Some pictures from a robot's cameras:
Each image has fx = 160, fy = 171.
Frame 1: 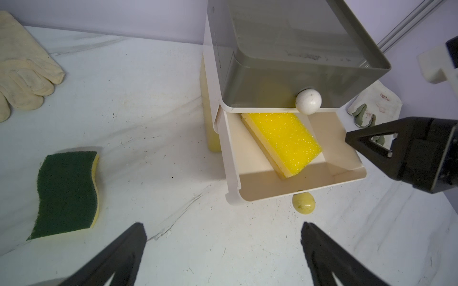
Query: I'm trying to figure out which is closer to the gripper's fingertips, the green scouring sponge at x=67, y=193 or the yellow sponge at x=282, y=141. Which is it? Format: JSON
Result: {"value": "yellow sponge"}
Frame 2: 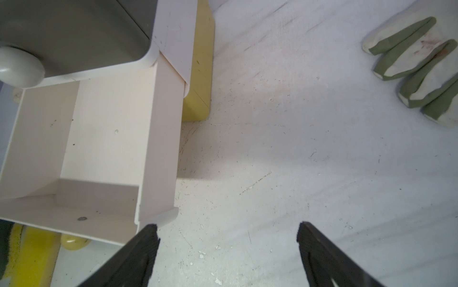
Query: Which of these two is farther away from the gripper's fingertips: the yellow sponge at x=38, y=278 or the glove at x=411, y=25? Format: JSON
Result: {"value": "yellow sponge"}
